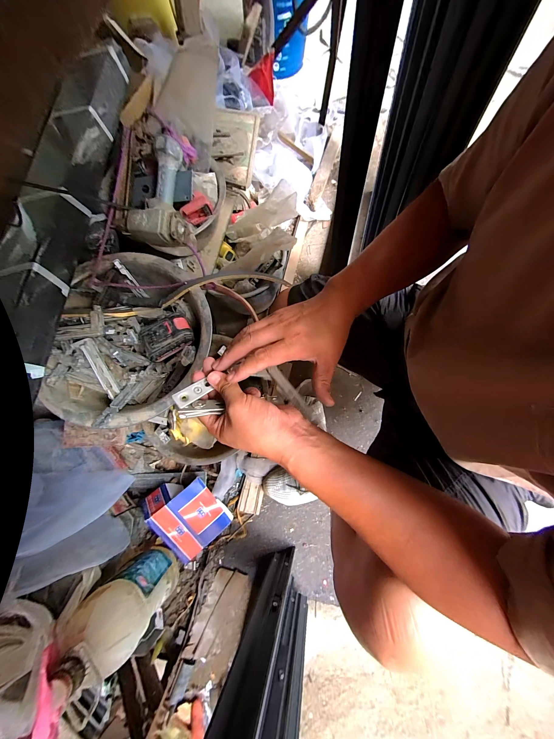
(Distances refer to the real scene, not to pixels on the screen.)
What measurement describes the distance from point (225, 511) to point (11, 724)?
0.44m

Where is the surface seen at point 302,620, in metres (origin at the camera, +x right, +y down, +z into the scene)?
(0.068, 0.655, 0.621)

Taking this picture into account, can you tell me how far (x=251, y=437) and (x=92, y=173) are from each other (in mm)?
672

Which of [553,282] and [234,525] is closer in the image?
[553,282]

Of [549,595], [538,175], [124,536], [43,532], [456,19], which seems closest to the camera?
[549,595]

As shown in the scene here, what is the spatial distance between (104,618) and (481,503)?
72.8 cm

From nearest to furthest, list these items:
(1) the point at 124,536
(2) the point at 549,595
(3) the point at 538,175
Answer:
(2) the point at 549,595 → (3) the point at 538,175 → (1) the point at 124,536

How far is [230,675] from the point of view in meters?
0.38

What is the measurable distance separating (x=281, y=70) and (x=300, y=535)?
1995mm

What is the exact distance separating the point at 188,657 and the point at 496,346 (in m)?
1.06

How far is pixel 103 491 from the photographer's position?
606mm

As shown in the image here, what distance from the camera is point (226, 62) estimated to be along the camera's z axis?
36.48 inches

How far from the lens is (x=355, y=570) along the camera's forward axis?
0.28m

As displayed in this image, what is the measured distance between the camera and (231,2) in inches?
56.97

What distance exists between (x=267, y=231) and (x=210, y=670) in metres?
1.28

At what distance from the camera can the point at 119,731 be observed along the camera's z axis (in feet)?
2.18

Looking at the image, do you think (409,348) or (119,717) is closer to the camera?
(409,348)

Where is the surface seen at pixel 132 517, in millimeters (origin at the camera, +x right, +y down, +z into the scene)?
(-377, 384, 621)

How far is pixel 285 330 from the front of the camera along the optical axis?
0.983 ft

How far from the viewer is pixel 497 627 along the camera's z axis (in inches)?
7.70

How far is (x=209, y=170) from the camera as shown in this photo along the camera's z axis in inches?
23.88

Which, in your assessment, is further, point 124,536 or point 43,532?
point 124,536

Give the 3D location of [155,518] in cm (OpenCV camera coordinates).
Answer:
(-30.9, 37.8, 60.4)
